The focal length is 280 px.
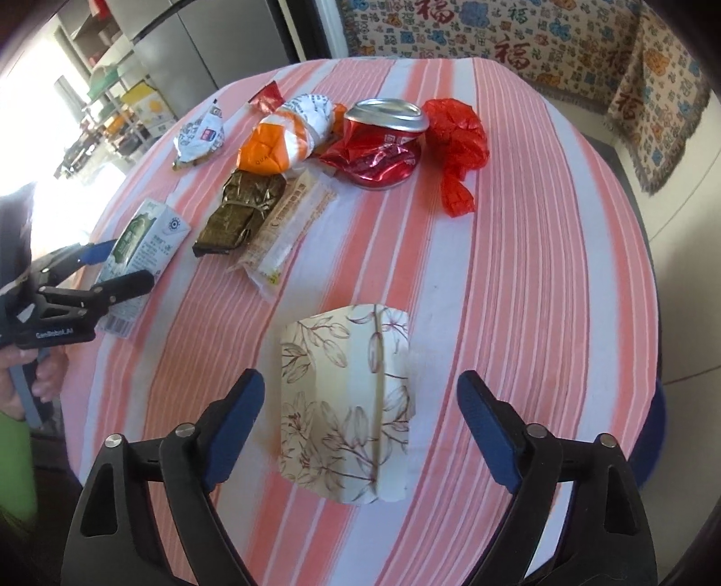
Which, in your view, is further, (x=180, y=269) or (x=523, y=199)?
(x=180, y=269)

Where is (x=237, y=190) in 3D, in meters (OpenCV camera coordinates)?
(-0.082, -0.073, 0.166)

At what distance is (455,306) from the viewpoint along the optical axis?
14.4 cm

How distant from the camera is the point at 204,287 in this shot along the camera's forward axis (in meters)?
0.18

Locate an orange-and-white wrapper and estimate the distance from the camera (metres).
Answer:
[285,140], 0.155 metres

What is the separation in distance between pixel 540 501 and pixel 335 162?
0.637 feet

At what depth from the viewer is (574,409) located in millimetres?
105

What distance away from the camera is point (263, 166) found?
0.16 metres

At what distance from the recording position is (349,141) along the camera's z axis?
15.9cm

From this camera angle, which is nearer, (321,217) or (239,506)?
(239,506)

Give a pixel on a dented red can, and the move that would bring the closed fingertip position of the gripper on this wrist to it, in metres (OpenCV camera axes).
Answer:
(383, 140), offset (0.014, -0.134, 0.024)

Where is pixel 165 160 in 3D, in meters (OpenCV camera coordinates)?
(-0.266, -0.189, 0.277)

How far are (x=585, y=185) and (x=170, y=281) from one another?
34.4 cm

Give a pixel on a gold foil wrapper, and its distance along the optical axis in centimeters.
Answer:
(243, 206), 16.0 centimeters

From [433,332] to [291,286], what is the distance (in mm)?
88

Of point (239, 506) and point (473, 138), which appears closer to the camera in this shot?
point (239, 506)

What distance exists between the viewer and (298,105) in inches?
6.10

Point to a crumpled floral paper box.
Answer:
[344,405]

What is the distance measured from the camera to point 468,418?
0.314 ft

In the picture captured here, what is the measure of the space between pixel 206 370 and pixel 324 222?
125mm

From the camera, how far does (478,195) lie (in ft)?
0.55
